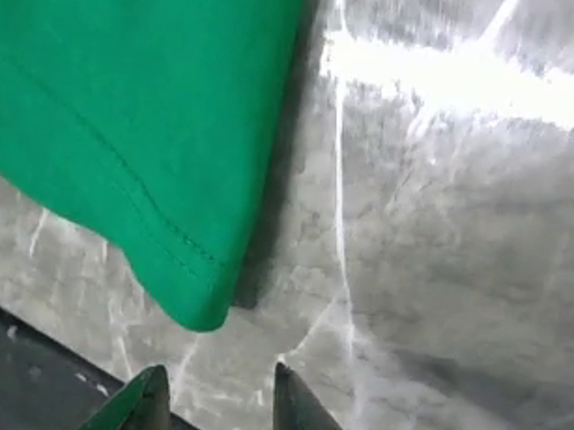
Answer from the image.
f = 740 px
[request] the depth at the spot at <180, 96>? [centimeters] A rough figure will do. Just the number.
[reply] 17
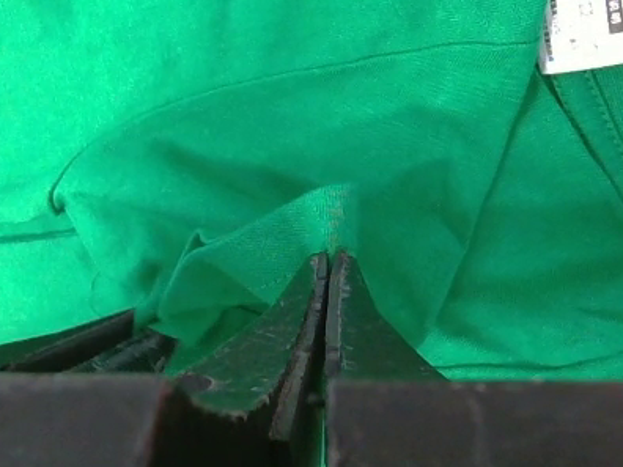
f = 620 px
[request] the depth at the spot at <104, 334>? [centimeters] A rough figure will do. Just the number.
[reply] 23
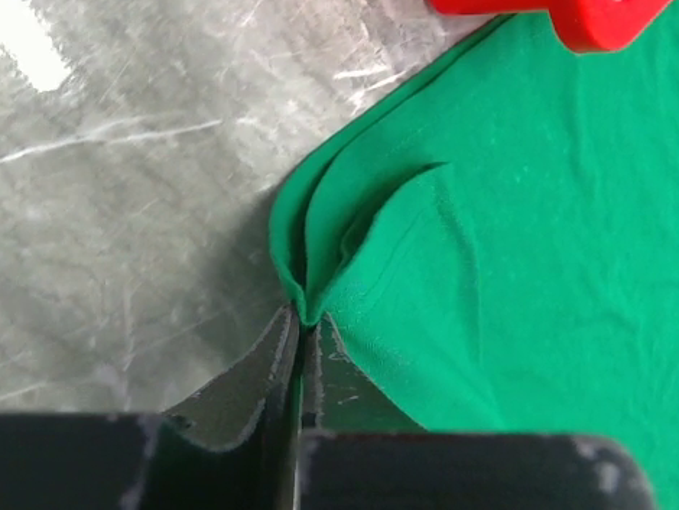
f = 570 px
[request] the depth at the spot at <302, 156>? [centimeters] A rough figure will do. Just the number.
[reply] 21
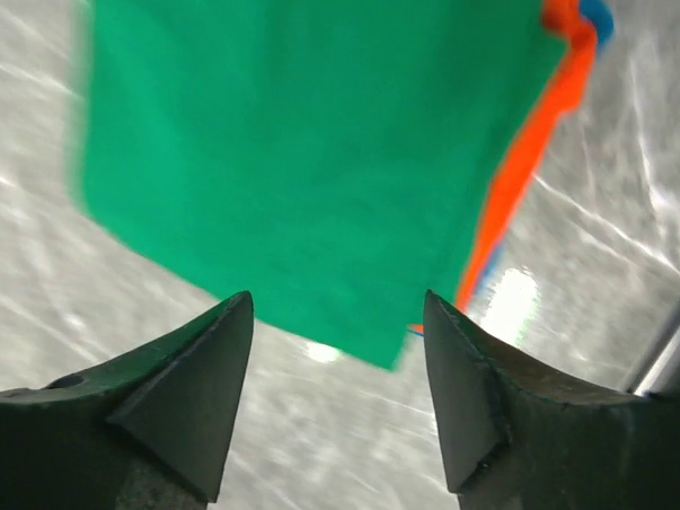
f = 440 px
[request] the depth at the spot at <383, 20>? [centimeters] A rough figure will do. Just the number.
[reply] 23
